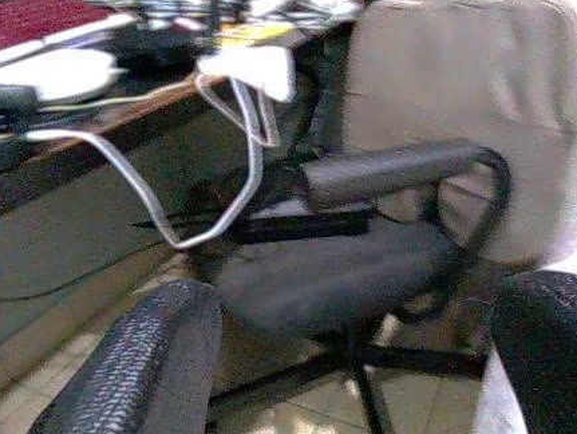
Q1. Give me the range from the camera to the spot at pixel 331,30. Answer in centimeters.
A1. 93.6 centimeters

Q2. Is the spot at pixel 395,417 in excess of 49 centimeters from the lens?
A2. yes

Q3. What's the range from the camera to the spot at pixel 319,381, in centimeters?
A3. 112.1 centimeters

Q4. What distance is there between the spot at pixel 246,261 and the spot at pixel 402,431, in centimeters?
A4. 47.6 centimeters

